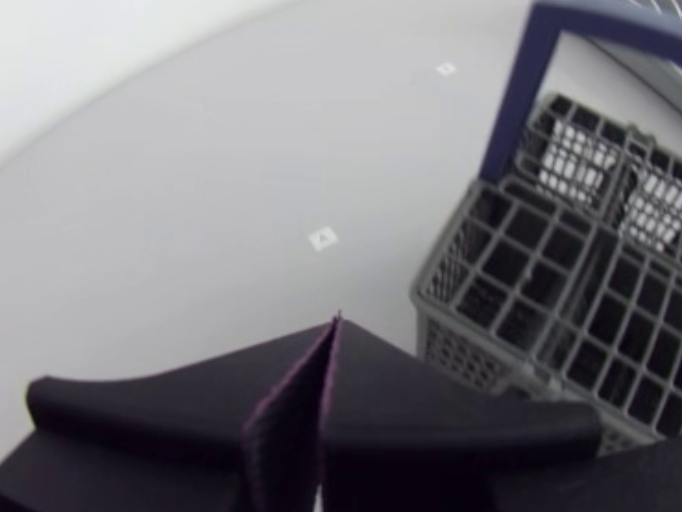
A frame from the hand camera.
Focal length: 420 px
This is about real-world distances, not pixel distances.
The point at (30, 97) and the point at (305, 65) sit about 15 inches from each other.
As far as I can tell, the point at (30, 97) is 17 inches from the camera.
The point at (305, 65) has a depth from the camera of 17 inches.
